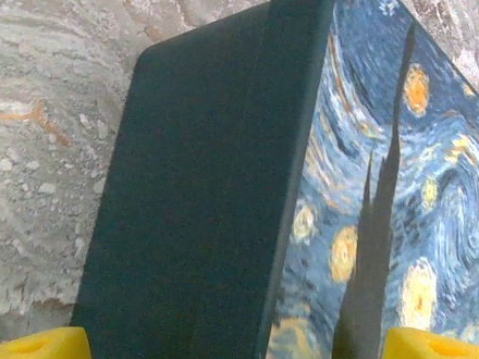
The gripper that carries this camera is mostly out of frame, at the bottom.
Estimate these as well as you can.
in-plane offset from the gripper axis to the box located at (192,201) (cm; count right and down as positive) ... -0.9, -2.8
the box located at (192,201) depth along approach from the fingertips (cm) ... 1.6
